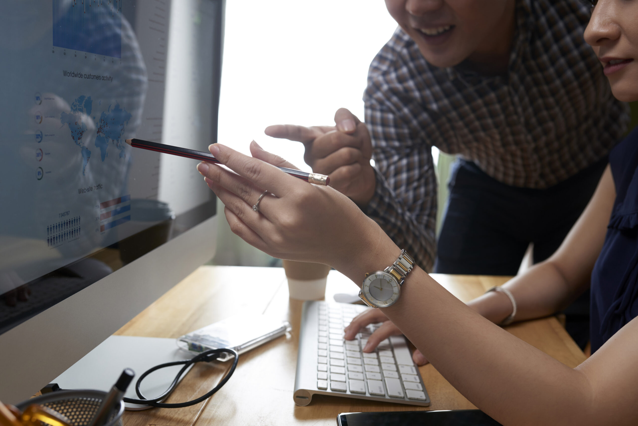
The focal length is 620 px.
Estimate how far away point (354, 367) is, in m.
0.731
